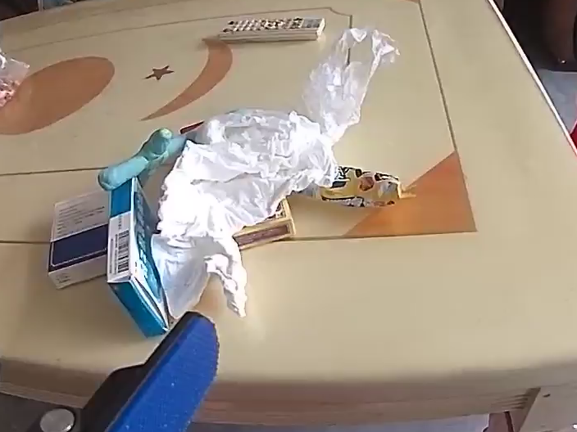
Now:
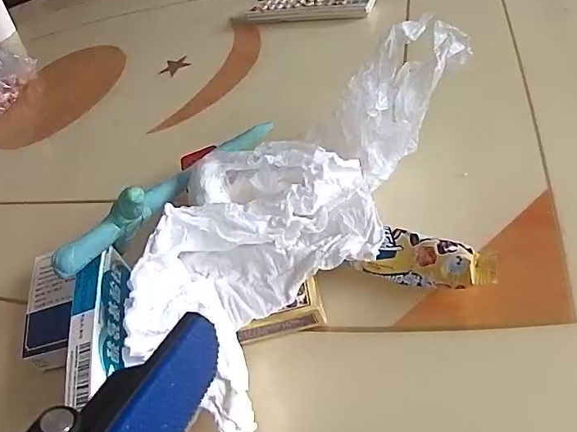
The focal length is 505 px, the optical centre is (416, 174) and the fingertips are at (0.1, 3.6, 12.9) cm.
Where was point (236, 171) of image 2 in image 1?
[232, 127]
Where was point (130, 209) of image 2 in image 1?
[158, 144]
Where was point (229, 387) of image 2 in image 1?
[231, 260]
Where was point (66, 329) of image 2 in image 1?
[99, 236]
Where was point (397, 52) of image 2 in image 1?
[346, 50]
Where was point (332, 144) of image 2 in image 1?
[300, 112]
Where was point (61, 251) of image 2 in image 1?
[108, 170]
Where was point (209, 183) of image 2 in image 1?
[213, 134]
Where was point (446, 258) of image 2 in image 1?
[381, 183]
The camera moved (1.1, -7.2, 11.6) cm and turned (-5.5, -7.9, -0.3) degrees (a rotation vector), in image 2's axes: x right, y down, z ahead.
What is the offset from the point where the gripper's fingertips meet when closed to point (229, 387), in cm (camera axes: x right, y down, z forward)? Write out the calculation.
In image 1: (231, 260)
Lens distortion: too large to triangulate
Estimated depth ≈ 20.4 cm
Right of the camera ≈ -8.5 cm
Down from the camera ≈ 9.7 cm
Offset = (right, down, depth) - fingertips = (-8.5, 9.7, 20.4) - (0.1, 3.6, 12.9) = (-8.6, 6.1, 7.5) cm
Would the fingertips close on that exact spot? no
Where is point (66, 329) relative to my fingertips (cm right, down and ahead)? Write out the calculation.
In image 1: (99, 236)
Lens distortion: too large to triangulate
Estimated depth ≈ 24.4 cm
Right of the camera ≈ -21.4 cm
Down from the camera ≈ 9.5 cm
Offset = (right, down, depth) - fingertips = (-21.4, 9.5, 24.4) - (0.1, 3.6, 12.9) = (-21.5, 5.9, 11.5) cm
Would the fingertips close on that exact spot? no
